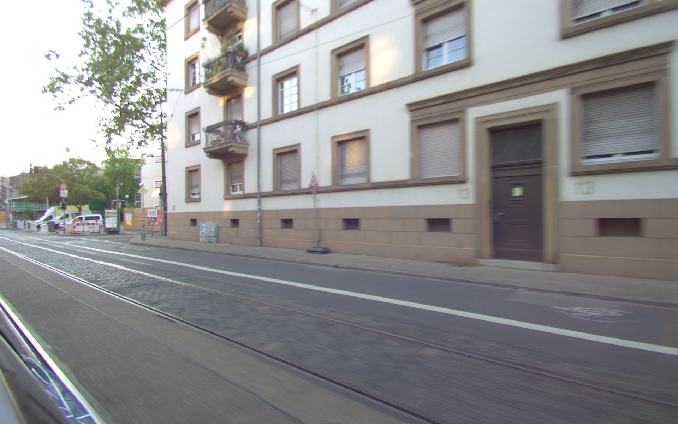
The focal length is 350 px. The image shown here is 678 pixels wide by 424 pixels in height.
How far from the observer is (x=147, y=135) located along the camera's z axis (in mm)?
31079

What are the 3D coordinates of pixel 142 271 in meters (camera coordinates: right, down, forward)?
(-5.49, 1.70, 10.12)

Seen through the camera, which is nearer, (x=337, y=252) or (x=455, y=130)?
(x=455, y=130)

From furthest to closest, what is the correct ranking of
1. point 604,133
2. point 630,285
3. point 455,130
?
point 455,130 > point 604,133 > point 630,285

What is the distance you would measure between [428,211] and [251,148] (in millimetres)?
9420

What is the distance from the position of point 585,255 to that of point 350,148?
777cm

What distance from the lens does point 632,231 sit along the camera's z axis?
774cm

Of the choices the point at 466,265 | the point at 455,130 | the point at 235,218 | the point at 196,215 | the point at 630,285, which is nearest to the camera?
the point at 630,285

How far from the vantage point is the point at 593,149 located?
812cm

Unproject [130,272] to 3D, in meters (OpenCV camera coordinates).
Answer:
(-5.80, 1.71, 10.07)

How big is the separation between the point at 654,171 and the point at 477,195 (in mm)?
3579

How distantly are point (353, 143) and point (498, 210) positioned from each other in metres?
5.44

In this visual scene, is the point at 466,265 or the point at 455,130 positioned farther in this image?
the point at 455,130

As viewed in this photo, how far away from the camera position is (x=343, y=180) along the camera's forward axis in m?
13.2

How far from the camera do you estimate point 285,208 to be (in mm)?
14981

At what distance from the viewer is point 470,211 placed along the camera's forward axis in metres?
9.79

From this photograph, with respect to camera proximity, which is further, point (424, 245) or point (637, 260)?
point (424, 245)

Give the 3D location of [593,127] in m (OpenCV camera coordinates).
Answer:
(6.01, -1.88, 8.14)

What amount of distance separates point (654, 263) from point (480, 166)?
13.6 ft

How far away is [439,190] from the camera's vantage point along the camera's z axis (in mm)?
10410

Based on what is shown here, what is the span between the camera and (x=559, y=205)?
27.6ft

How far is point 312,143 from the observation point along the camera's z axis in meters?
13.9

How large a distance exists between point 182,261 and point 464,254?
914 centimetres
